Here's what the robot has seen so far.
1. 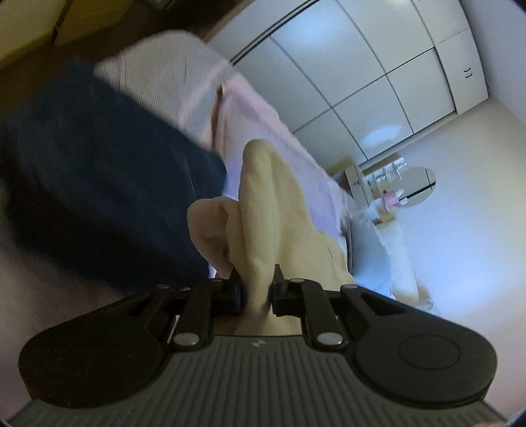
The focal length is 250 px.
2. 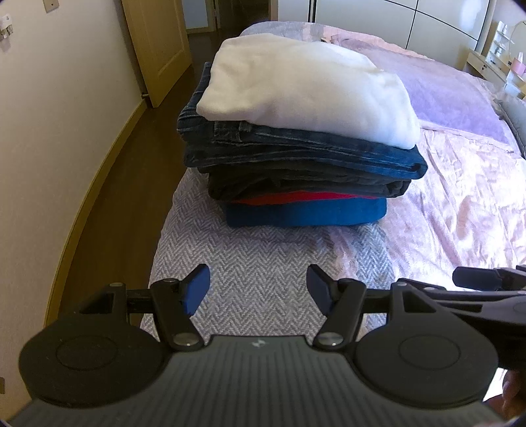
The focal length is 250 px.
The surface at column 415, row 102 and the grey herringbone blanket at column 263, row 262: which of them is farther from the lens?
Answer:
the surface at column 415, row 102
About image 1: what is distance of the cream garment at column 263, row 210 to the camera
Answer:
approx. 0.133 meters
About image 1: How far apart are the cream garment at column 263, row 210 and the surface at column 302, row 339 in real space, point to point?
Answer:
approx. 0.080 meters
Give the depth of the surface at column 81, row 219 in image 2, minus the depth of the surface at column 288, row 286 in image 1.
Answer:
0.937 meters
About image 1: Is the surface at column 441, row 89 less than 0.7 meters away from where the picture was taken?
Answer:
no
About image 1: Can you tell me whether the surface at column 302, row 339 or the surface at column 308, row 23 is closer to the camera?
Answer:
the surface at column 302, row 339
